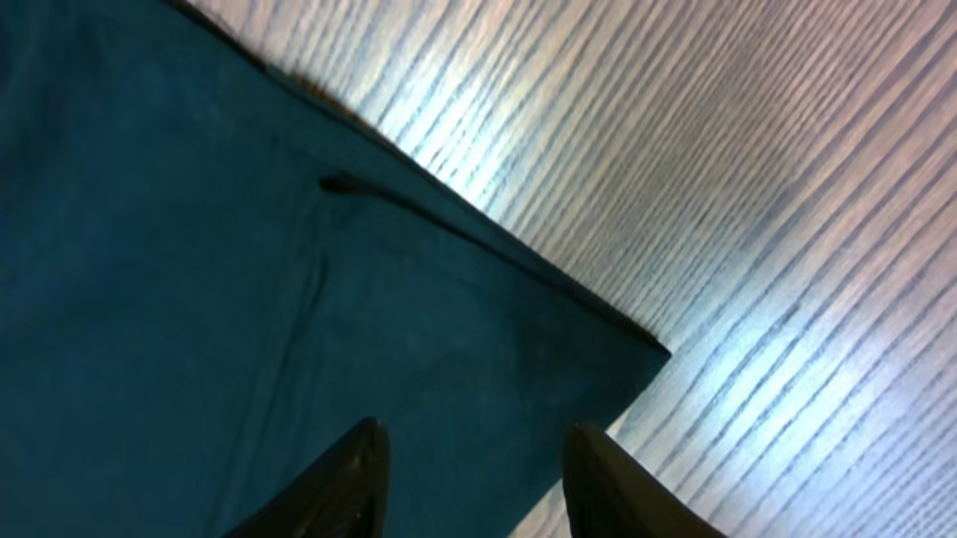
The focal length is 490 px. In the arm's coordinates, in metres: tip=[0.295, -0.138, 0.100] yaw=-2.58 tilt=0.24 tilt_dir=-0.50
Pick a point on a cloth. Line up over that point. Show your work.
Cloth: at (263, 292)
Going straight down, the gripper lands at: (506, 294)
Error right in the picture ≈ -0.108 m
Error up in the picture ≈ -0.005 m
Picture right, in the arm's axes = (cos(yaw), sin(yaw)) = (cos(-2.58), sin(-2.58)) = (-0.846, -0.533)
Picture up, in the arm's axes = (-sin(yaw), cos(yaw)) = (0.533, -0.846)
Move = error right · picture right + error up · picture up = -0.108 · (-0.846, -0.533) + (-0.005) · (0.533, -0.846) = (0.089, 0.062) m
Target = tip + move = (0.295, -0.138) + (0.089, 0.062) = (0.384, -0.076) m
Distance to move = √(0.089² + 0.062²) = 0.108 m
Lined up already (within 0.02 m)? 0.108 ≥ 0.02, so no
